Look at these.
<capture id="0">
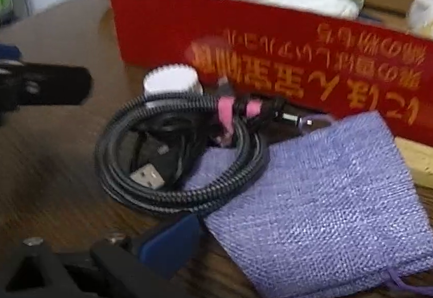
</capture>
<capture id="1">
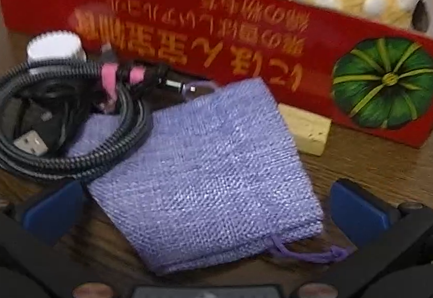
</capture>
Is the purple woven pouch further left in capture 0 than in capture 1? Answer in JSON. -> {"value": "no"}
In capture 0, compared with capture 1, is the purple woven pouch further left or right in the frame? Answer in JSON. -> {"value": "right"}
